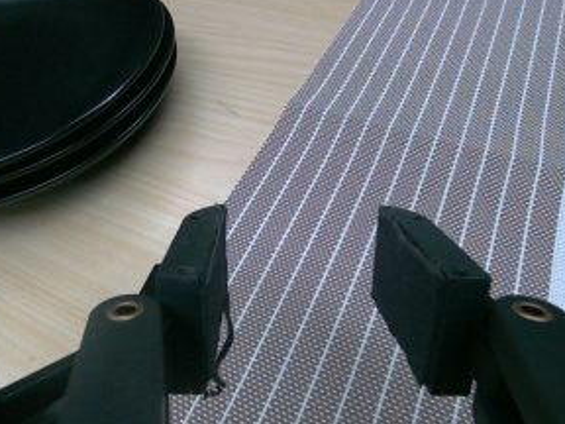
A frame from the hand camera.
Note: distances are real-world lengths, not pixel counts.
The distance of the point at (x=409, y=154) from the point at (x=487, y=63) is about 99 mm.
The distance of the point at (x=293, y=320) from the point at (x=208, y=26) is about 248 mm.
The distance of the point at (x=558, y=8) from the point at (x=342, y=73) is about 166 mm.
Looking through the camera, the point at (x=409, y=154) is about 233 mm away.
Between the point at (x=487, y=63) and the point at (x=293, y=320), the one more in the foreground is the point at (x=293, y=320).
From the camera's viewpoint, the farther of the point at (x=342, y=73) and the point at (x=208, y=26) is the point at (x=208, y=26).
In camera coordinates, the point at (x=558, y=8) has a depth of 306 mm.
